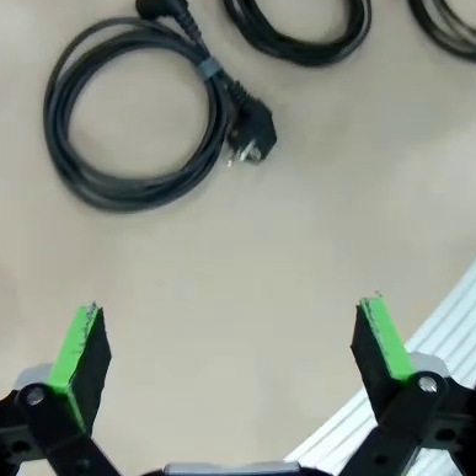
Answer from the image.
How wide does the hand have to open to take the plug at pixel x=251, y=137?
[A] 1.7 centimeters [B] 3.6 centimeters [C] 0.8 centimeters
B
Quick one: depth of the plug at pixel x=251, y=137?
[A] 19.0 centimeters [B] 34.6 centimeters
B
